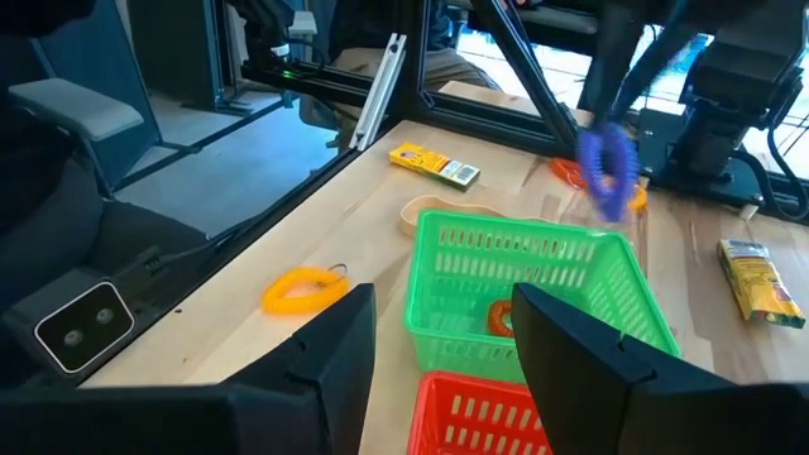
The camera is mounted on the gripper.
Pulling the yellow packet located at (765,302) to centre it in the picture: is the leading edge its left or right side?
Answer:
left
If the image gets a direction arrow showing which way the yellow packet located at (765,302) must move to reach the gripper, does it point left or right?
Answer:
left
